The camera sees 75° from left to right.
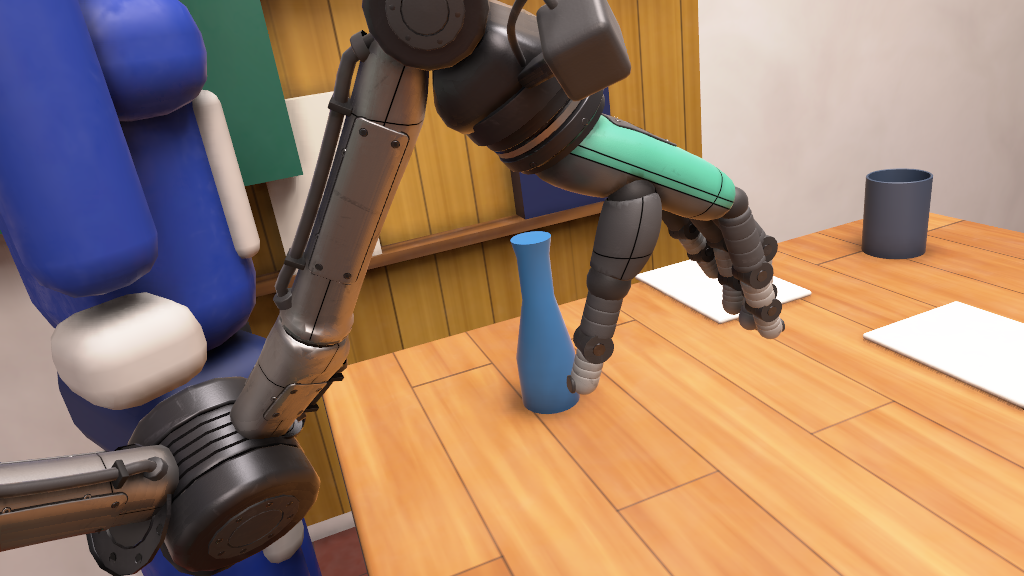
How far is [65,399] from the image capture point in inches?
39.98

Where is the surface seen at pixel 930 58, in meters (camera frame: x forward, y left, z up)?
(1.996, -1.247, 0.684)

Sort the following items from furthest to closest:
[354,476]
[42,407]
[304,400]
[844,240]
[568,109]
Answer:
[42,407] > [844,240] > [354,476] > [304,400] > [568,109]

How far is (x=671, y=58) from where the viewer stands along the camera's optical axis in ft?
5.525

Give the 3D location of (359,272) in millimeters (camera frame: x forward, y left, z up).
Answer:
(358, 81, 8)

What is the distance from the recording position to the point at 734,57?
1.750 metres

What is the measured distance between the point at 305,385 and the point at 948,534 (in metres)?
0.502

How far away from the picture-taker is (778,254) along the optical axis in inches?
43.98

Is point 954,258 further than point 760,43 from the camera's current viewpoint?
No

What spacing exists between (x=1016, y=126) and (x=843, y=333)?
1.957m

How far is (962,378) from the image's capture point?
0.708m

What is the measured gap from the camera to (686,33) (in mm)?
1678

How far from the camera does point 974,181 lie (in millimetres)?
2227

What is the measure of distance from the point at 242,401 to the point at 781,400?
1.833ft

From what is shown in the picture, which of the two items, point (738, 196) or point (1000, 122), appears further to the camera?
point (1000, 122)

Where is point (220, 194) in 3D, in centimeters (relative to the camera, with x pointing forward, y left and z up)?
(84.8, 36.9, 11.8)

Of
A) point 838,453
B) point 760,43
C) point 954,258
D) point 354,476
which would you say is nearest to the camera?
point 838,453

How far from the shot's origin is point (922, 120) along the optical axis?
6.757ft

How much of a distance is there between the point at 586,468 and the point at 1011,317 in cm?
58.3

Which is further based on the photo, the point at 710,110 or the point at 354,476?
the point at 710,110

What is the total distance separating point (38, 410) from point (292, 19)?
0.965 metres

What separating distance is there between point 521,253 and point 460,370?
0.797ft

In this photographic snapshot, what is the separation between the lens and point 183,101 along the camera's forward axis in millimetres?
749
